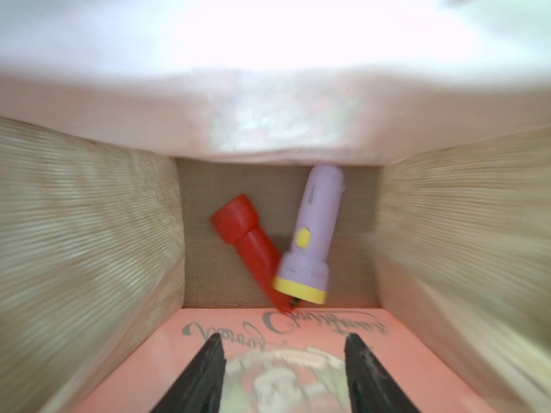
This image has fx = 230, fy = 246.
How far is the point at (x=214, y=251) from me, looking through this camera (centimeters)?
I'd say 26.1 centimeters.
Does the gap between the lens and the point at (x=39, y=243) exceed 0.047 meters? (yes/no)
yes
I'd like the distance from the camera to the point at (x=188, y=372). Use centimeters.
About 7.3 centimeters from the camera.
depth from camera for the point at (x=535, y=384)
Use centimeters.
Close to 9.3 centimeters.
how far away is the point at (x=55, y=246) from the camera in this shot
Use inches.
I'd say 4.6 inches.
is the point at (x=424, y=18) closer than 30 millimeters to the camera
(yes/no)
no
